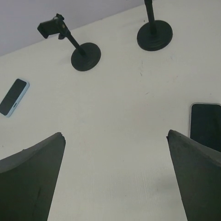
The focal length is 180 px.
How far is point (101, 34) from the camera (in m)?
0.65
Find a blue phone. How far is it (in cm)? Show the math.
Position in the image: (13, 97)
Edge pixels: (2, 114), (24, 80)
Span in the image = √((24 - 2)² + (114 - 80)²) = 40 px
Real span ≈ 14.8 cm
Distance from the camera = focal length × real span / span in the image = 180 × 14.8 / 40 = 66.6 cm
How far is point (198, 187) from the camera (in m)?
0.09
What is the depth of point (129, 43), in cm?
60.1
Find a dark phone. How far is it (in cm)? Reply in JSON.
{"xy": [206, 125], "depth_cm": 43.2}
